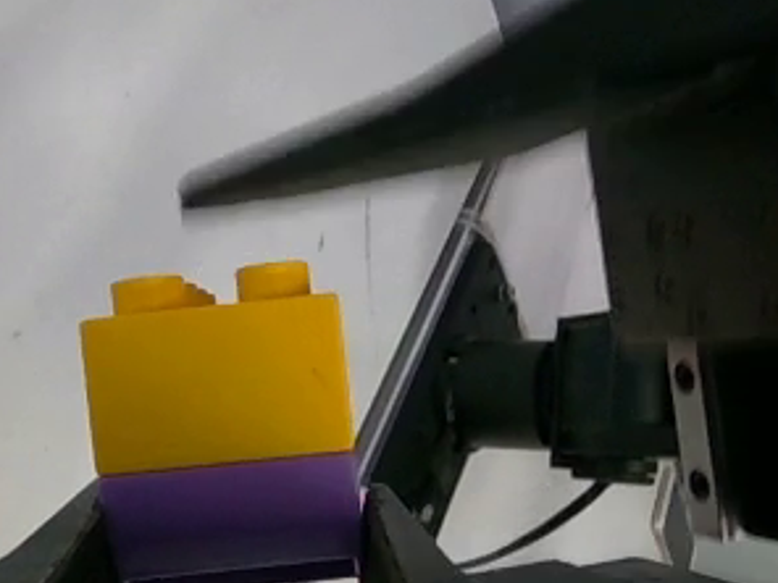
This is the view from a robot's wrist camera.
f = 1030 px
If I poke the purple brick at (266, 523) on its right side, will it slide toward the centre of the photo?
(A) yes
(B) no
-> (B) no
Viewing this photo on a small screen that starts at the top and scrolls down, which of the purple brick at (266, 523) or the yellow brick at (201, 382) comes into view last?
(A) the yellow brick
(B) the purple brick
-> (B) the purple brick
If rows were numbered upward starting from the bottom edge, which of the purple brick at (266, 523) or the yellow brick at (201, 382) would be in a lower-numbered row?
(A) the yellow brick
(B) the purple brick
-> (B) the purple brick
